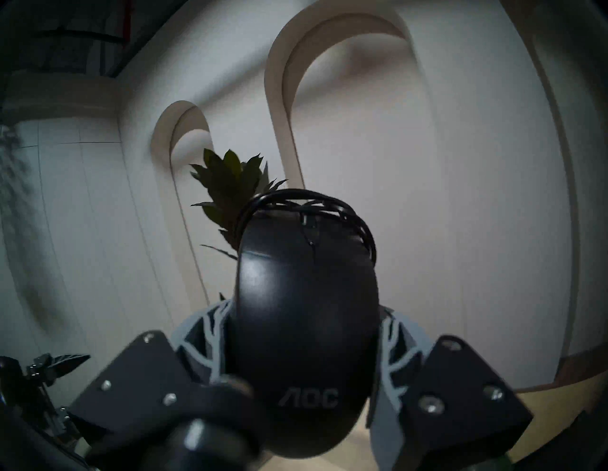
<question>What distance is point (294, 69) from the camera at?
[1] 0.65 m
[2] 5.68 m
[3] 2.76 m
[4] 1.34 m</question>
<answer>4</answer>
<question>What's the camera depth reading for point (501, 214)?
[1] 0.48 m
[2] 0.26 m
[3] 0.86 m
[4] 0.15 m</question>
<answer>3</answer>
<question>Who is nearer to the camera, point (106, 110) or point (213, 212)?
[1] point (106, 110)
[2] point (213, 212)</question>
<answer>2</answer>
